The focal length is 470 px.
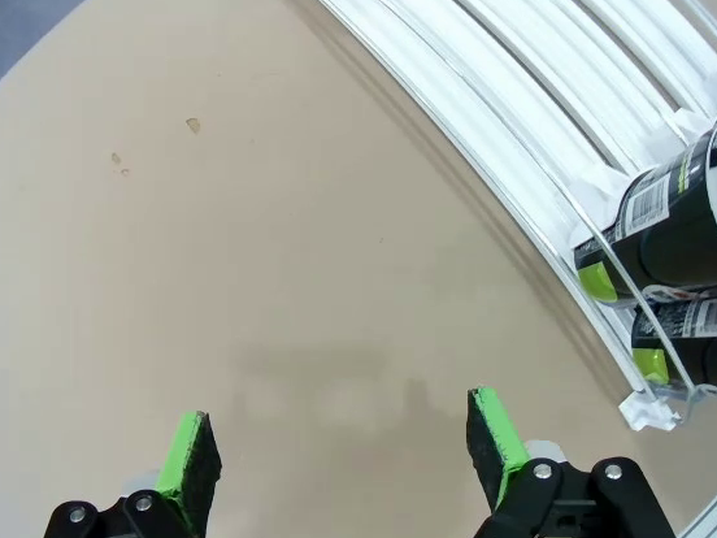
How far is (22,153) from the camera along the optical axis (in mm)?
288

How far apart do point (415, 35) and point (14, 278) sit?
320mm

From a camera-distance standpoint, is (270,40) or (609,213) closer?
(609,213)

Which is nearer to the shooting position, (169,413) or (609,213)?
(609,213)

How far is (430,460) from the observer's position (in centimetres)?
24.1

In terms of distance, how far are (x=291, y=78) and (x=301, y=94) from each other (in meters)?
0.014

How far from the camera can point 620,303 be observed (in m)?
0.206

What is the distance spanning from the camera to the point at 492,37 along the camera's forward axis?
26.3 cm

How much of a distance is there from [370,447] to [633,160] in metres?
0.225

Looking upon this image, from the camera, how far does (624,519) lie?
0.078 meters

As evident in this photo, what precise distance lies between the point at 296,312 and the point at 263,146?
0.101 m

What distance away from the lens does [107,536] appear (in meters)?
0.085

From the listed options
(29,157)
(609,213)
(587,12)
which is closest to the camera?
(609,213)

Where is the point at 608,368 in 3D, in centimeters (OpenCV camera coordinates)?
(14.3, 5.7, 23.9)

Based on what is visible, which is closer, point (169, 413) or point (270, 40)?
point (169, 413)

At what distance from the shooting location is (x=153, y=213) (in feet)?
0.887

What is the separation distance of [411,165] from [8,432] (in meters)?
0.337

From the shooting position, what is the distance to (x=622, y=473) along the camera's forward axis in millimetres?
90

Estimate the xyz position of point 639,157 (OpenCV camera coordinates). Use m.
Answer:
(0.169, -0.066, 0.243)

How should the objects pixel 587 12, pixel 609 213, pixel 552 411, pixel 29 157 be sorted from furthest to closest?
pixel 29 157 > pixel 587 12 > pixel 552 411 > pixel 609 213

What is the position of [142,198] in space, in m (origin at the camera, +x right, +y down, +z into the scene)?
(-0.136, -0.045, 0.272)

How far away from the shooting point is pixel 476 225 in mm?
254

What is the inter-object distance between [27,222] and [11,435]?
157mm
